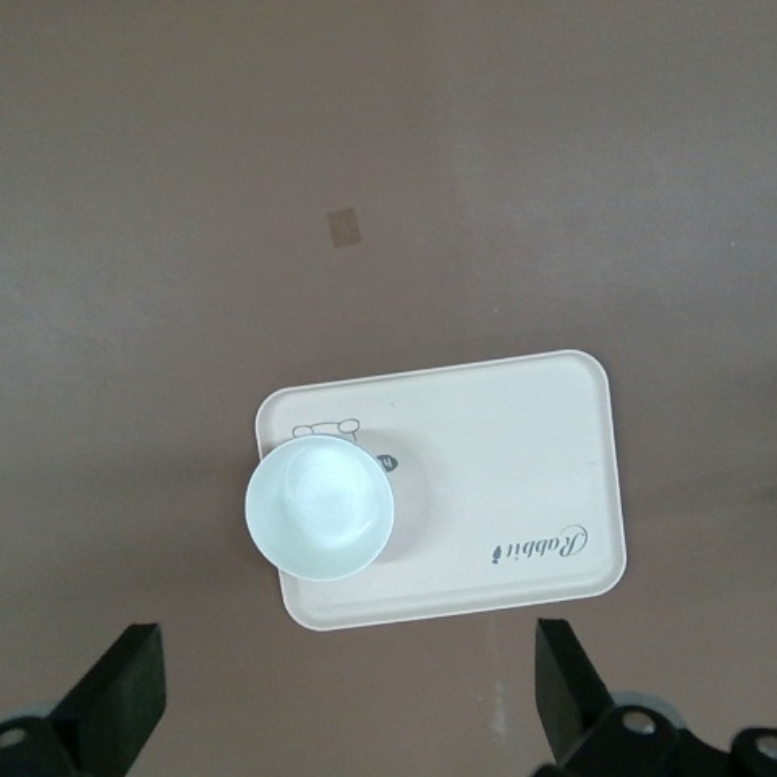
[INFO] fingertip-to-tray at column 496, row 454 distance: 16 inches
